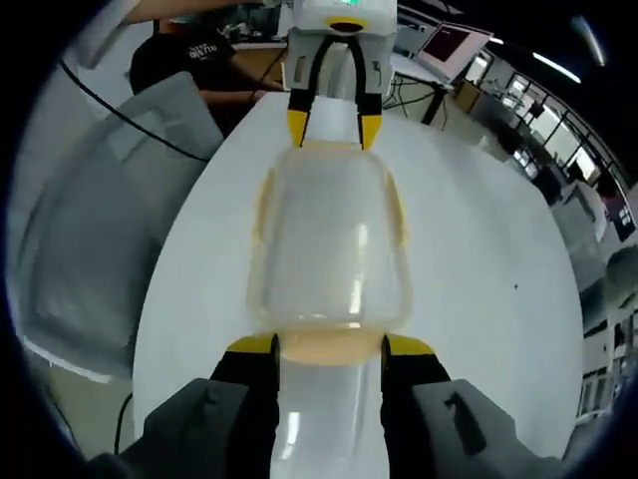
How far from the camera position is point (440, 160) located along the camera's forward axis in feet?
1.39

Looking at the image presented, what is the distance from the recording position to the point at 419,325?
0.23 meters

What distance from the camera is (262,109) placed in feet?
1.36

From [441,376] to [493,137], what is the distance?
5.48 meters

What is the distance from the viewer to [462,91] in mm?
3357

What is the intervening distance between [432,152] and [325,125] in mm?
262

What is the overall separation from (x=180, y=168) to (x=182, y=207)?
73 mm

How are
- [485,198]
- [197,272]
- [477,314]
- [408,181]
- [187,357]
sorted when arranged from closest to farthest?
[187,357], [197,272], [477,314], [408,181], [485,198]

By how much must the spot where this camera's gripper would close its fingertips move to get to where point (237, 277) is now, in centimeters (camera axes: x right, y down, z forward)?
(-11.1, -1.6, 9.3)

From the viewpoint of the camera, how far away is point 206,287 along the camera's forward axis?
0.21 m

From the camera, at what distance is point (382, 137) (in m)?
0.42

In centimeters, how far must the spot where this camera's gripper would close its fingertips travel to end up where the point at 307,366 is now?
9.6

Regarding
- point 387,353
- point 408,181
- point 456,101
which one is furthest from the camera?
point 456,101

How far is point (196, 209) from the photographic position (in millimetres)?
255

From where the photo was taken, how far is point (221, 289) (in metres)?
0.21

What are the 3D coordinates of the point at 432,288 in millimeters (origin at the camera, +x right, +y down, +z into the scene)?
(141, 62, 252)

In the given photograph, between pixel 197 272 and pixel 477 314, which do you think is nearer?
pixel 197 272

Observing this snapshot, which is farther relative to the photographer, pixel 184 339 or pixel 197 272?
pixel 197 272

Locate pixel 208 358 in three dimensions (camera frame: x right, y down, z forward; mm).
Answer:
(-123, 121, 171)

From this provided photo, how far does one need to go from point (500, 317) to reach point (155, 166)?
0.59m

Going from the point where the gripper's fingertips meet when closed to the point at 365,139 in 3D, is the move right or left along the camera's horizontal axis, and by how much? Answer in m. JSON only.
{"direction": "right", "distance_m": 0.027}

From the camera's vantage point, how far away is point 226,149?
32.5cm

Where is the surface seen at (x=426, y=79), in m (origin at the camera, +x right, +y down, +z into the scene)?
(0.270, -0.443, 0.396)

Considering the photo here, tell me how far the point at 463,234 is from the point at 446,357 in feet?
0.70

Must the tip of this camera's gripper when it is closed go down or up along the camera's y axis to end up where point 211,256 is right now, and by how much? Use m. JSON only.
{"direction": "up", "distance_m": 0.038}

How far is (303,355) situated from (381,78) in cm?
22.6
